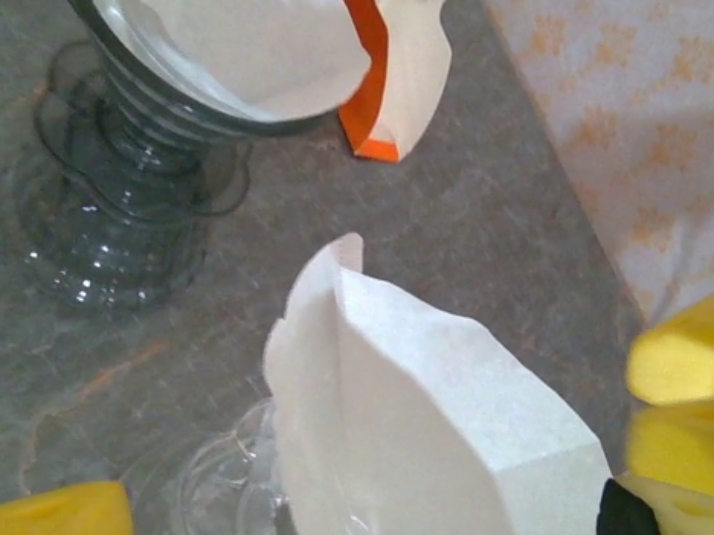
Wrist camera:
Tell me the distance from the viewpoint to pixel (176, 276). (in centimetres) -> 31.6 centimetres.
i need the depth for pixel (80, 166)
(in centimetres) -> 23.4 centimetres.
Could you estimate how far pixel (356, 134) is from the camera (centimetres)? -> 48.7 centimetres.
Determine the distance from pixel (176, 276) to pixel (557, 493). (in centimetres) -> 23.0 centimetres.
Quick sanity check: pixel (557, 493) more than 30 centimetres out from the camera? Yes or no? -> No.
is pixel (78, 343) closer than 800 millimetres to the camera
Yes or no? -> Yes.
